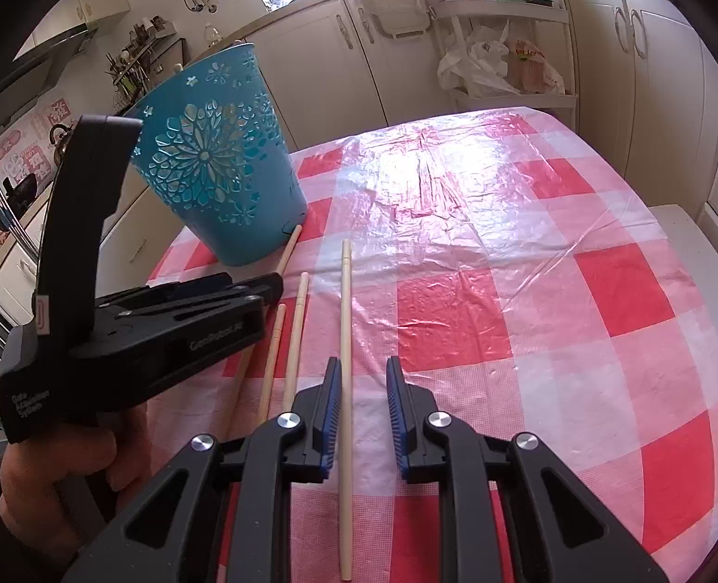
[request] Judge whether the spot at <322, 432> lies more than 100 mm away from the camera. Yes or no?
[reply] No
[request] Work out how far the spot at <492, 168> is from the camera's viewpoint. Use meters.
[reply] 0.202 m.
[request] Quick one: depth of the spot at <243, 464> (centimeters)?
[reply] Looks like 6.3 cm.
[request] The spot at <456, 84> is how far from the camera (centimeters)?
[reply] It's roughly 60.2 cm from the lens.
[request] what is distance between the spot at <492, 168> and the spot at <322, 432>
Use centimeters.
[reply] Best guess: 22.7 cm.
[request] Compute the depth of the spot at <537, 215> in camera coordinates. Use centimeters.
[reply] 15.7 cm.
